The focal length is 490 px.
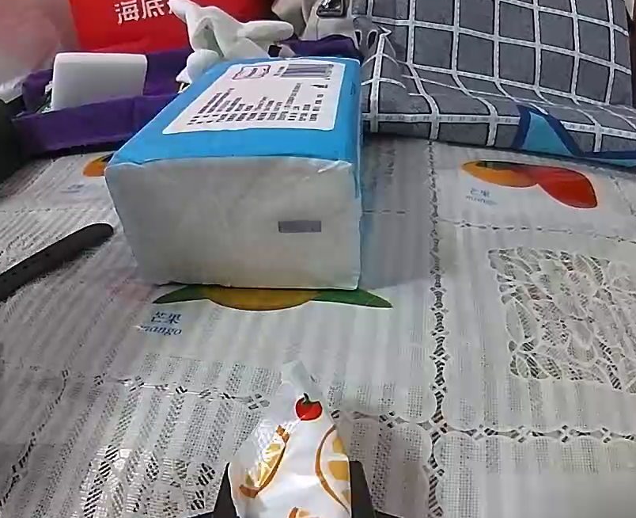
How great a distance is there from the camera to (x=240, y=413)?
0.454ft

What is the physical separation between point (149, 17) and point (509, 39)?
0.382 m

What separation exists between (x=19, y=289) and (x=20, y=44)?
1.501 feet

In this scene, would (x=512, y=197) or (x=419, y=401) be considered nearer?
(x=419, y=401)

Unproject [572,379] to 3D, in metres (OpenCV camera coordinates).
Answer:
(0.086, 0.037, 0.144)

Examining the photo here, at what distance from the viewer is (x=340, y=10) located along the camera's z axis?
0.460m

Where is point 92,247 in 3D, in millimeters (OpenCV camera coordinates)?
(-110, -9, 222)

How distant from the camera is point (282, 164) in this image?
157 mm

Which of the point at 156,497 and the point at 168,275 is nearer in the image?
the point at 156,497

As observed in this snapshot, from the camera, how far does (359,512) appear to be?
0.272 feet

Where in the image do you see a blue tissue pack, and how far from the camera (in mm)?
(244, 172), 160 mm

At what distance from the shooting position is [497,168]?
280 mm

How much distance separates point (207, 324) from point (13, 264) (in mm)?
127

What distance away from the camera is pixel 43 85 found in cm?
45.9

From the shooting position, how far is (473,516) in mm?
108

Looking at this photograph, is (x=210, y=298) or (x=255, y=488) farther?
(x=210, y=298)

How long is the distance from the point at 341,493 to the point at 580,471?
79mm

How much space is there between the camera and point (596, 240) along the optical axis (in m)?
0.217

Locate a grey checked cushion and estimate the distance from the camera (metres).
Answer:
(490,13), 0.391 metres
